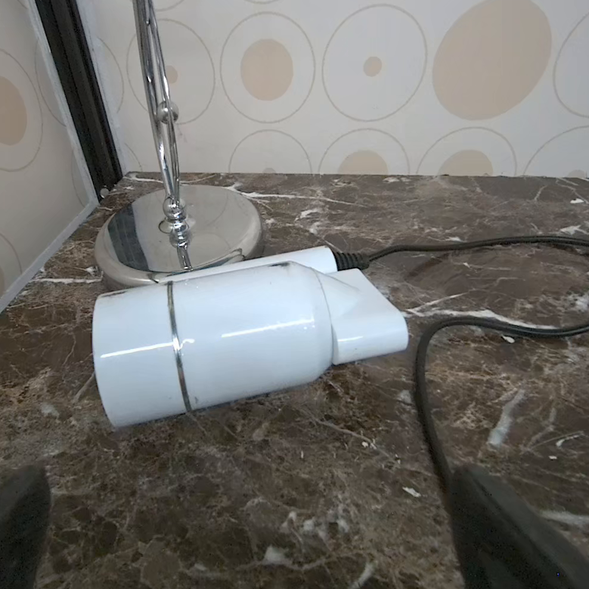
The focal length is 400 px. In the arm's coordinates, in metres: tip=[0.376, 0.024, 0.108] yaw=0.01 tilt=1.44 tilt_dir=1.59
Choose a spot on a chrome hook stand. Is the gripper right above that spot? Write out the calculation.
Chrome hook stand: pixel (177, 238)
Going straight down, the gripper lands: below the picture
Error right in the picture ≈ -0.064 m
Error up in the picture ≈ 0.237 m
Picture right, in the arm's axes = (cos(yaw), sin(yaw)) = (cos(0.01), sin(0.01)) = (1.000, 0.010)
Picture up, in the arm's axes = (-sin(yaw), cos(yaw)) = (-0.010, 1.000)
Move = error right * picture right + error up * picture up = -0.064 * (1.000, 0.010) + 0.237 * (-0.010, 1.000) = (-0.066, 0.236) m
Goal = tip + move = (0.376, 0.024) + (-0.066, 0.236) = (0.310, 0.260) m
Length of the move = sqrt((-0.066)^2 + 0.236^2) = 0.245 m
Lined up (within 0.02 m)? 0.245 >= 0.02, so no
